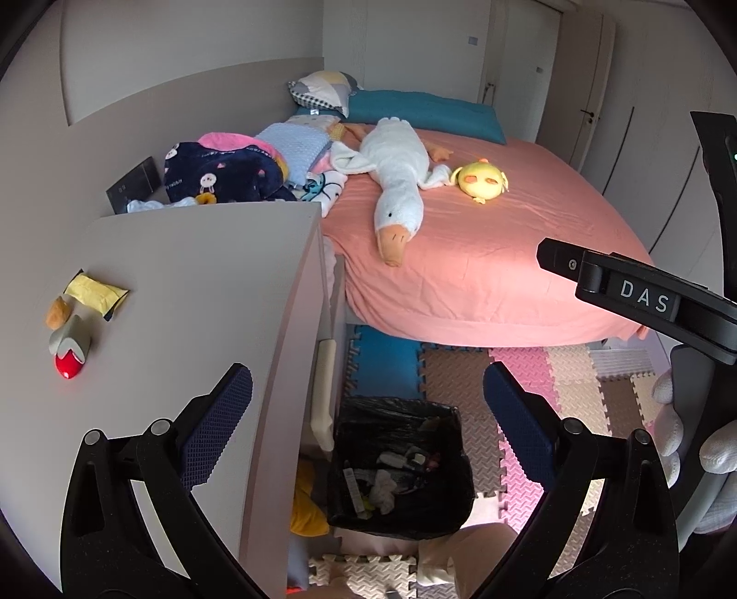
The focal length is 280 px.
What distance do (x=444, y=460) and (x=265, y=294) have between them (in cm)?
75.0

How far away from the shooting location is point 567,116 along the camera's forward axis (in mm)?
1890

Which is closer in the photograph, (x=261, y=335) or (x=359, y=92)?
(x=261, y=335)

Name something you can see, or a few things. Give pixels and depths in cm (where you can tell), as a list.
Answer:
- white cloth (382, 490): 66.9 cm
- yellow wrapper (94, 290)
- black-lined trash bin (398, 408): 73.0 cm
- long white box (355, 495): 65.9 cm

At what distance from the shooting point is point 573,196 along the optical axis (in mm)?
1129

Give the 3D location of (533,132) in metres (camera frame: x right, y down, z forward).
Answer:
(2.439, -2.401, 3.240)

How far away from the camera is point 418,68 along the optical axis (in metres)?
2.07

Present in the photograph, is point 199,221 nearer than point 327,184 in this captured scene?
Yes

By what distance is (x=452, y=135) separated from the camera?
156.8cm

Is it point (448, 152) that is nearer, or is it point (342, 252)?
point (342, 252)

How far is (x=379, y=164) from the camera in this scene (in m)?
0.92

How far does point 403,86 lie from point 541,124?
1.67 m

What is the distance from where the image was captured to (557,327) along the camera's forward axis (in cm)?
94.6

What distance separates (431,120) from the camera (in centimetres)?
153.6

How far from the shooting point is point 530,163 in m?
1.39

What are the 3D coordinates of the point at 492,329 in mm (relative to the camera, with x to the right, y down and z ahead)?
(445, 131, 965)

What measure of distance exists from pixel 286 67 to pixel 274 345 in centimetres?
175.4

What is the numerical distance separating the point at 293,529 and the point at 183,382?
720 millimetres
